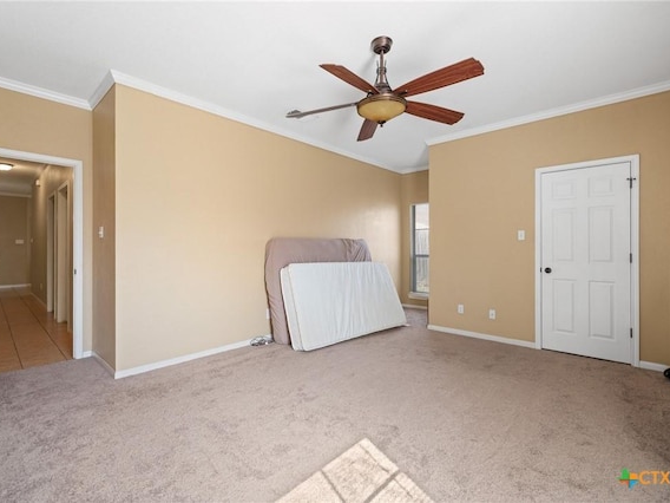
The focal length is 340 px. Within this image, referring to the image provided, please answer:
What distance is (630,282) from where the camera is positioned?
3341 millimetres

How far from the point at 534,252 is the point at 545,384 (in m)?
1.63

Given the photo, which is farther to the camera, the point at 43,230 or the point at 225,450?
the point at 43,230

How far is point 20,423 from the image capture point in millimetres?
2283

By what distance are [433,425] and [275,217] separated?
305 centimetres

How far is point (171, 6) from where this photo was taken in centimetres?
221

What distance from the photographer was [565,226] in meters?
3.72

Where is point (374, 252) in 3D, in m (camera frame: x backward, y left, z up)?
(-6.09, -0.71, -0.01)

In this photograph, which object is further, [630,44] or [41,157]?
[41,157]

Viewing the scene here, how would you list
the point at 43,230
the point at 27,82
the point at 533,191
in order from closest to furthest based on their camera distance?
1. the point at 27,82
2. the point at 533,191
3. the point at 43,230

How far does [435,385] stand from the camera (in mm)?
2842

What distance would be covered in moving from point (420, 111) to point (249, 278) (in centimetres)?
264

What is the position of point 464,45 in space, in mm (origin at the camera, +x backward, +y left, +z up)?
(-2575, -984, 1566)

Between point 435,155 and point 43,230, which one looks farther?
point 43,230

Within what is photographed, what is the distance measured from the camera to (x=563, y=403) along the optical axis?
2.51 meters

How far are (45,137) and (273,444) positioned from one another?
11.8 ft

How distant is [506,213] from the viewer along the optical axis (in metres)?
4.15

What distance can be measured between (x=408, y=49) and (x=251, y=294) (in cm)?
302

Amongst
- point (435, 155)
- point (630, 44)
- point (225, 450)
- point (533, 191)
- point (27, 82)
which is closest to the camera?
point (225, 450)

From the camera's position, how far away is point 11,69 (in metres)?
2.94

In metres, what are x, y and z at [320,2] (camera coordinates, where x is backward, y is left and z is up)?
(-2.15, 0.09, 1.56)

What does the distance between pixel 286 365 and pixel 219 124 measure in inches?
106

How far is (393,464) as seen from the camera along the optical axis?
1817 mm
